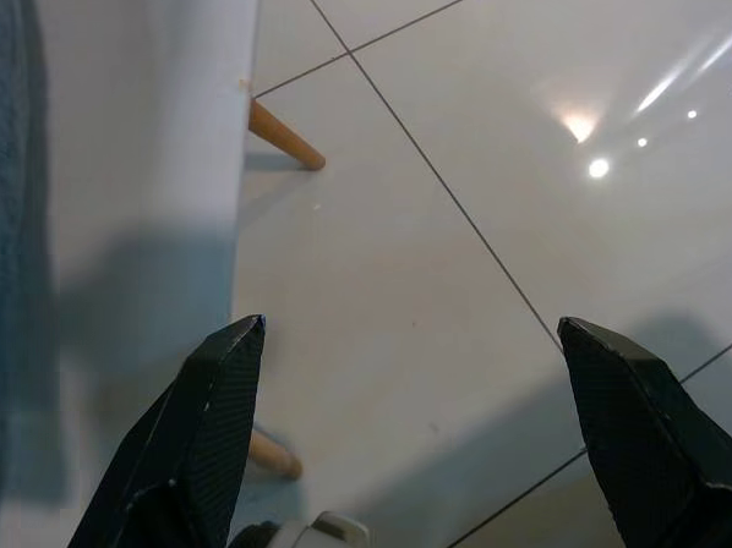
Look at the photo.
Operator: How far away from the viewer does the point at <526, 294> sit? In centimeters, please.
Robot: 62.4 centimeters
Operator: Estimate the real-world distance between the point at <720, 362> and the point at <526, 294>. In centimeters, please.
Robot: 23.3 centimeters
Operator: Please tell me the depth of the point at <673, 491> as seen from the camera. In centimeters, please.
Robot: 6.9 centimeters
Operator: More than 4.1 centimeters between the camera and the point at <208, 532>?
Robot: yep
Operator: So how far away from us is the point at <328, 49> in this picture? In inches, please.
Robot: 28.8 inches
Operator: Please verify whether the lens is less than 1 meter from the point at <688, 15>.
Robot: yep
